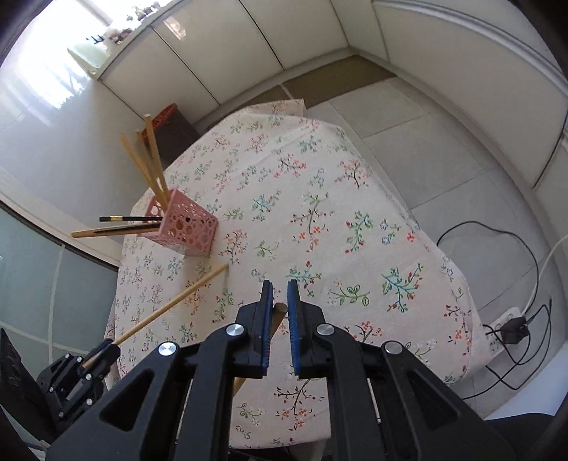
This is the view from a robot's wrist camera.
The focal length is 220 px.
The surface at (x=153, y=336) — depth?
12.7 inches
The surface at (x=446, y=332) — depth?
6.0 inches
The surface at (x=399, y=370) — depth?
2.1 inches
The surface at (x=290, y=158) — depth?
13.6 inches
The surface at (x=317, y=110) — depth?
31.2 inches
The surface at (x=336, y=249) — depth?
9.8 inches
